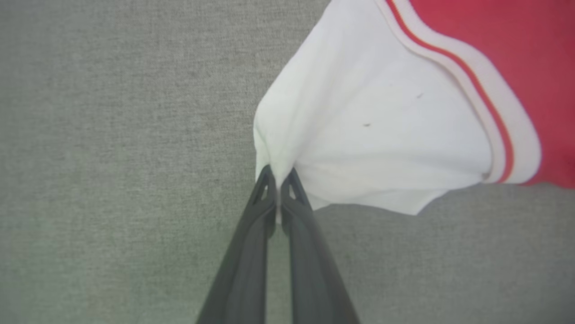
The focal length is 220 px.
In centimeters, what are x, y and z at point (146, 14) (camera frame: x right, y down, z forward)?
(-8.1, -8.2, 12.6)

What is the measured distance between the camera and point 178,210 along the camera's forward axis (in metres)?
0.116

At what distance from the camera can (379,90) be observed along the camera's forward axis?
11.4 cm

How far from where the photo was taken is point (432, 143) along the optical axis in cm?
10.9

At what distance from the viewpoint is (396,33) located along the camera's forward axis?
0.117m

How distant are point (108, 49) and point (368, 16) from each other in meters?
0.148

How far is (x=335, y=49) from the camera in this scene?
113 mm

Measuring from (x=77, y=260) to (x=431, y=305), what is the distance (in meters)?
0.197

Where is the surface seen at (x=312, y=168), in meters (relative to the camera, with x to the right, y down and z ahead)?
(0.014, 0.007, 0.109)

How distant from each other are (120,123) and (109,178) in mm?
31

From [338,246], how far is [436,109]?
8.8 cm

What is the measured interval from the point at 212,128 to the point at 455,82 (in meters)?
0.133

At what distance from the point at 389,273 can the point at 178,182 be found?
124 mm

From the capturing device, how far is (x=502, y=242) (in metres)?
0.117

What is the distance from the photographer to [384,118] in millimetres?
112

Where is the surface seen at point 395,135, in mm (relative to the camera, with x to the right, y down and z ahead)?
(56, -10, 110)

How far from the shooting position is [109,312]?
0.115 m

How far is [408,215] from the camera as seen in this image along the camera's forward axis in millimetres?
116
